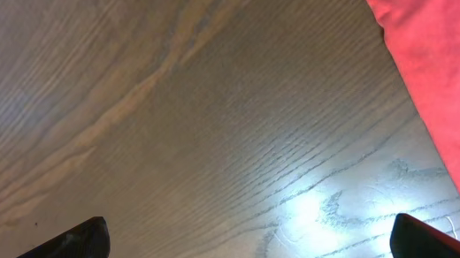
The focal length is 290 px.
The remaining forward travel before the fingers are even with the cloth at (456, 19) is 14.5 cm.
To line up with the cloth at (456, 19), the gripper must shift right.
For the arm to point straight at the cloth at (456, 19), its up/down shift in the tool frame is 6.1 cm up.
